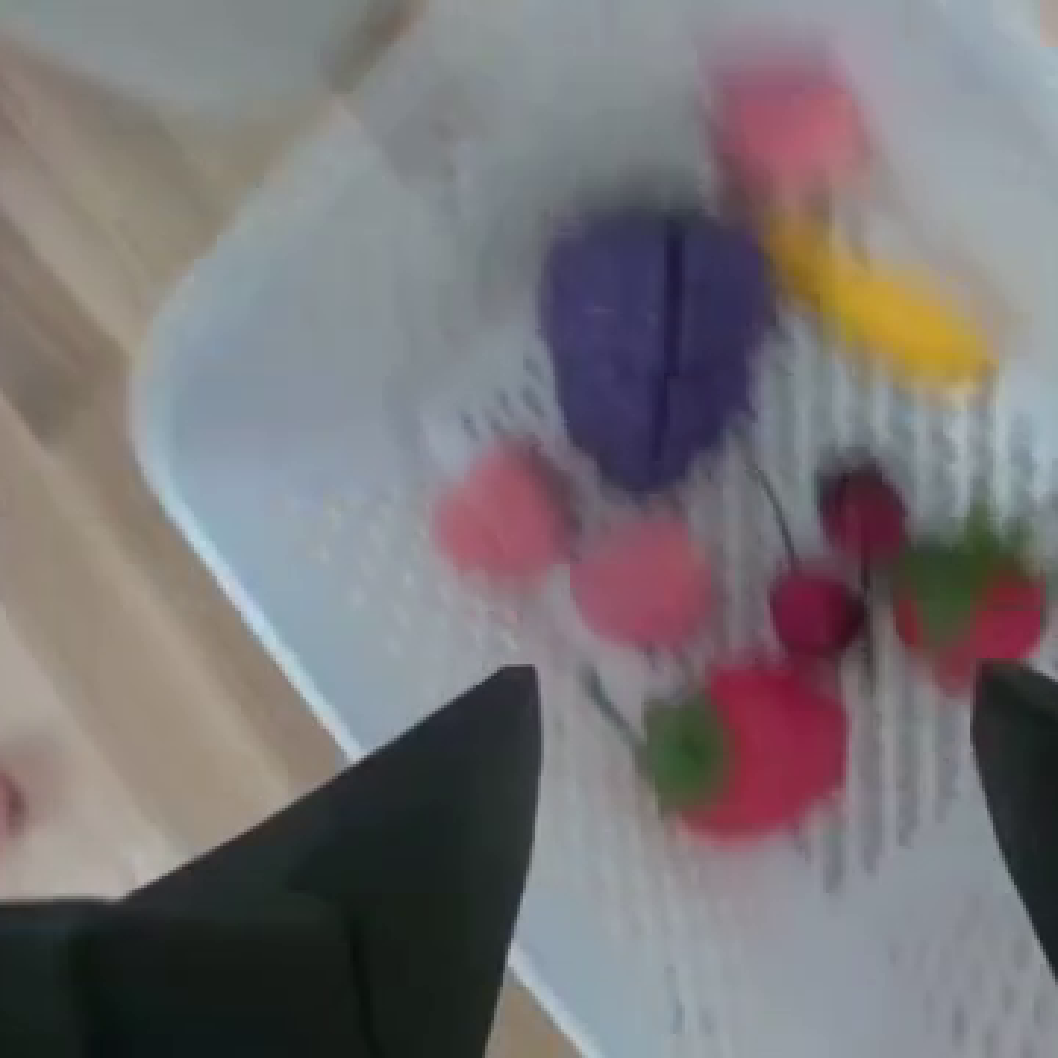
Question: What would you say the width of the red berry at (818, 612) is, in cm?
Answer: 2.1 centimeters

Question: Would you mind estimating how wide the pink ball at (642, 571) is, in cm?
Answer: 3.3 centimeters

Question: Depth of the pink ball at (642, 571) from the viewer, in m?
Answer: 0.217 meters

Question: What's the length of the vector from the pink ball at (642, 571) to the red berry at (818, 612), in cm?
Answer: 4.1 centimeters

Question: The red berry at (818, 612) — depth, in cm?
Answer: 21.2 centimeters

